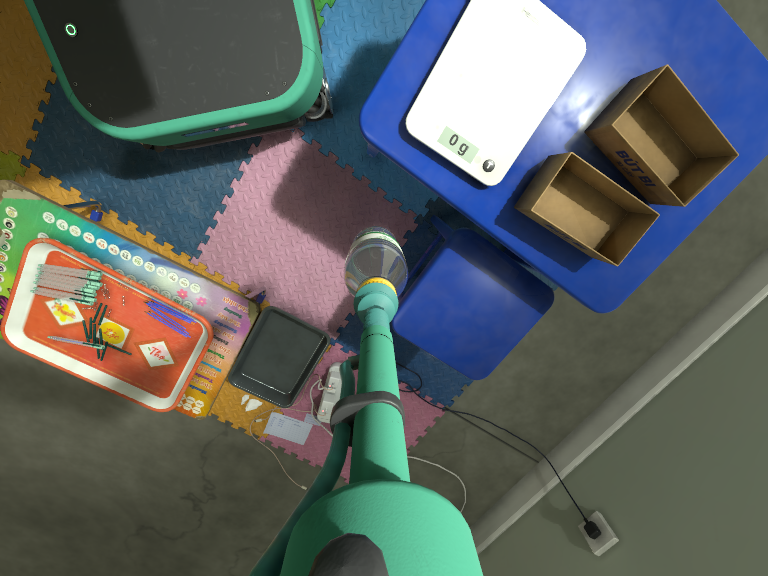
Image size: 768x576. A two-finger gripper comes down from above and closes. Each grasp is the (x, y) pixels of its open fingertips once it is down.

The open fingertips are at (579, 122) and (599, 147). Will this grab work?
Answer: No

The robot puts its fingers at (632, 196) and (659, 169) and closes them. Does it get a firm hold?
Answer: Yes

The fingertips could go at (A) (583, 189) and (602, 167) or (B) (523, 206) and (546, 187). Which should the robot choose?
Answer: A

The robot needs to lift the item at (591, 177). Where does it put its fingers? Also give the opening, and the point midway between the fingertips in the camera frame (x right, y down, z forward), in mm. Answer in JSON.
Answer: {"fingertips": [[593, 195], [609, 173]], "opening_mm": 36, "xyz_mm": [325, -155, 472]}

